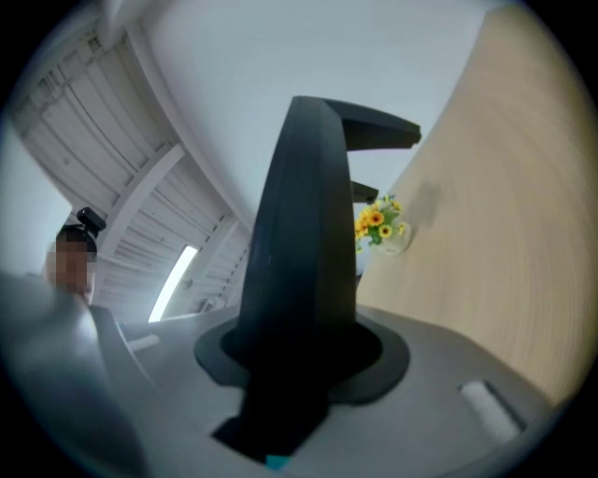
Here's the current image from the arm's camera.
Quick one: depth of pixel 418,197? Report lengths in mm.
346 mm
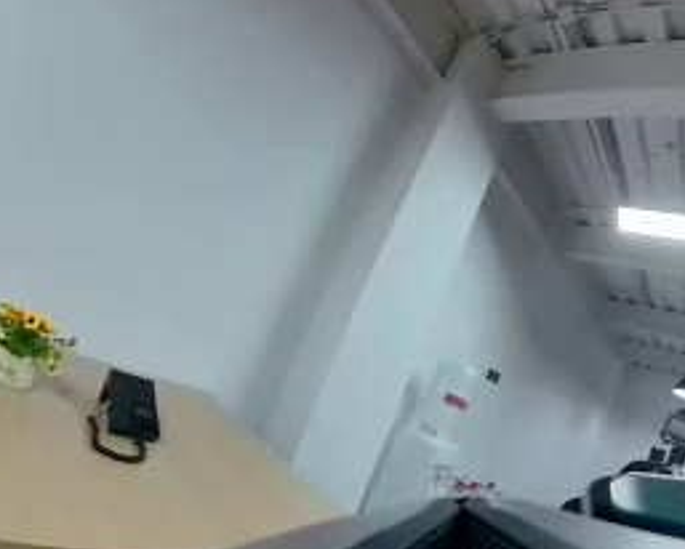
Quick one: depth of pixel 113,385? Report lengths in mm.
861 mm
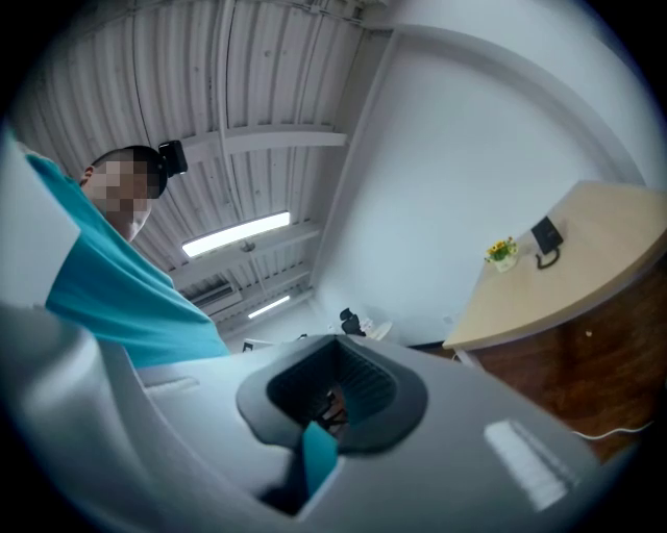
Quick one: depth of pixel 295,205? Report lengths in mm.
2233 mm
